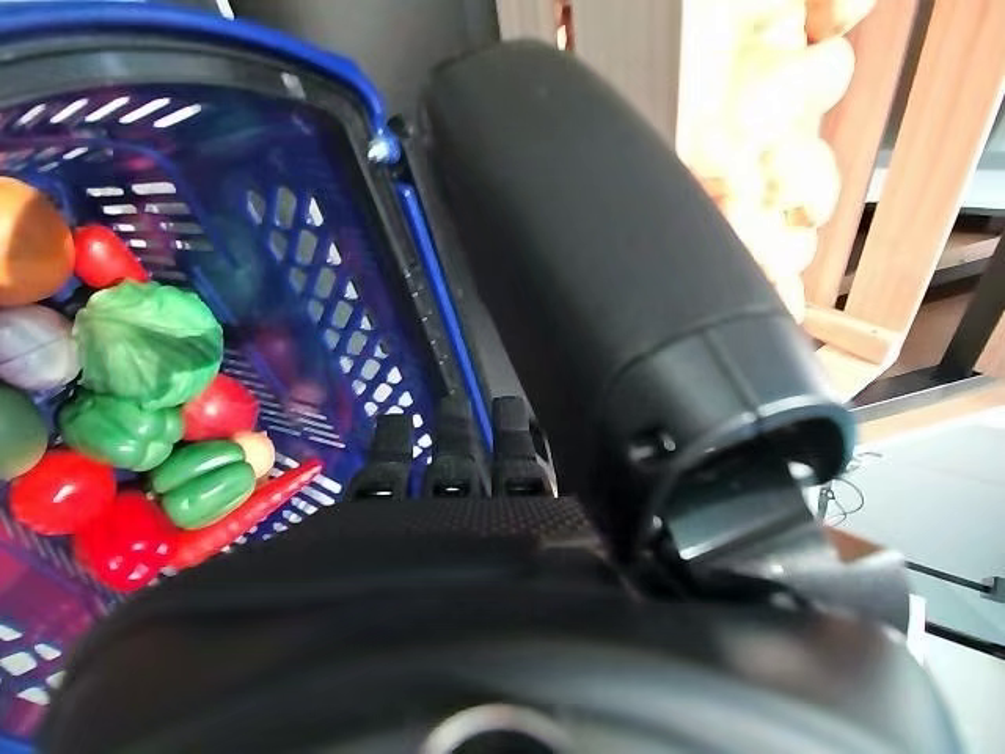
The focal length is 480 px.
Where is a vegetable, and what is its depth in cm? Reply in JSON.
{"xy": [148, 336], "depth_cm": 34.7}
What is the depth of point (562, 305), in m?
0.061
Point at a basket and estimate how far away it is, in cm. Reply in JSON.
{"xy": [236, 150], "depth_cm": 26.7}
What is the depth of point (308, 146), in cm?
24.9
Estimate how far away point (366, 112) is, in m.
0.238
